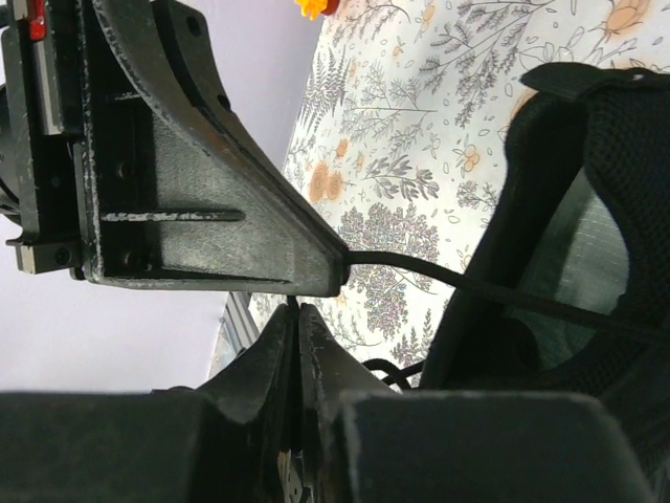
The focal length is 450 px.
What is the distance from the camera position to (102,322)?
69.9cm

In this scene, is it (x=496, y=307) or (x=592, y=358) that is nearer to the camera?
(x=592, y=358)

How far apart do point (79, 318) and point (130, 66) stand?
2.185 feet

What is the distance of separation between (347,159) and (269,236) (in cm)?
32.8

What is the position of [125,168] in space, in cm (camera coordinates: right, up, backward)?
(-7.1, 2.8, -14.8)

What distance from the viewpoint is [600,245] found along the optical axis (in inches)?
6.49

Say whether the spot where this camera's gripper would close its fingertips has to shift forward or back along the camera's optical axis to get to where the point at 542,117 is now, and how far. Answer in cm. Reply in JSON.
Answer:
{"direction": "back", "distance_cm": 2.8}

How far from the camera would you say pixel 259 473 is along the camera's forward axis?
53mm

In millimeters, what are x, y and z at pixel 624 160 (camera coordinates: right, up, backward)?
(64, 20, -105)

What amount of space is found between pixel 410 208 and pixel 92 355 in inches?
24.41

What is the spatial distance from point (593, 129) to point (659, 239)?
3.0cm

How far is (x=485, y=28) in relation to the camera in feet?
1.003

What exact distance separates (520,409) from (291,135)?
602 mm

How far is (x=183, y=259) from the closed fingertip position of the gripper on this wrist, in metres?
0.043

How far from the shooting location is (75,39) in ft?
0.447

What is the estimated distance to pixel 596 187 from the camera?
11.0 cm

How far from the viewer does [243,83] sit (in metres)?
0.630

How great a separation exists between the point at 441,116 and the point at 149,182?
0.240 metres

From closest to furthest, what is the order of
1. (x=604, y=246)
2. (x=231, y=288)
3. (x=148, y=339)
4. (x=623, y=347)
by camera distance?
(x=623, y=347) → (x=231, y=288) → (x=604, y=246) → (x=148, y=339)

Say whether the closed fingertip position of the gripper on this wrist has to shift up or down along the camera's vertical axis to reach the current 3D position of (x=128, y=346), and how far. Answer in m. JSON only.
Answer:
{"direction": "down", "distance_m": 0.140}

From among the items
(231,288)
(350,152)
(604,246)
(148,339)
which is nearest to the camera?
(231,288)

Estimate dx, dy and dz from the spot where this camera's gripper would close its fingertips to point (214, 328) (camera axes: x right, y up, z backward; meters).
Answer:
(-0.204, -0.117, -0.643)

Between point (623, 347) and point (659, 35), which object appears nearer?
point (623, 347)

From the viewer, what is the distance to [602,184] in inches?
4.28

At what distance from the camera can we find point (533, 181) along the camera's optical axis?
0.145 meters

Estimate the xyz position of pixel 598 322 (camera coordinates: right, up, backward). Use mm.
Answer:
(67, -18, -121)

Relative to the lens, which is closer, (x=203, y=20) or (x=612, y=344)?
(x=612, y=344)
